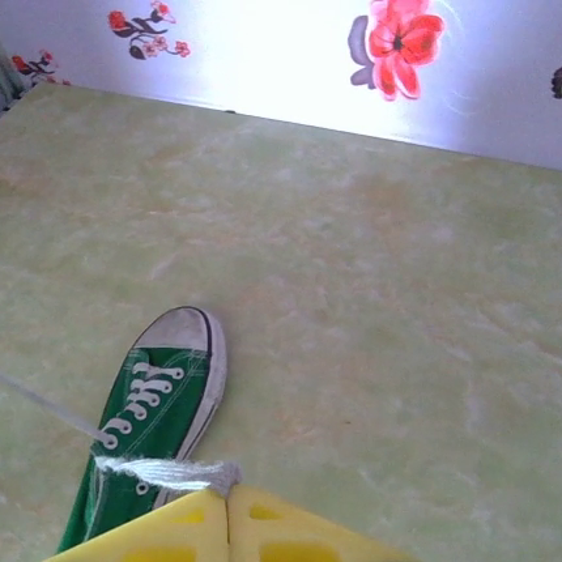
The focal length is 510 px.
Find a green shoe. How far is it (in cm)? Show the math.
Location: (166, 392)
Edges: (102, 417), (187, 457)
Span in pixels = √((187 − 102)² + (457 − 417)²) = 94 px
True span ≈ 7.6 cm
Distance = focal length × true span ÷ span in pixels = 510 × 7.6 ÷ 94 = 41.2 cm
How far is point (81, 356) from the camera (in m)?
0.48
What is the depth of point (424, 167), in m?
0.54
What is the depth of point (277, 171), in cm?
57.4
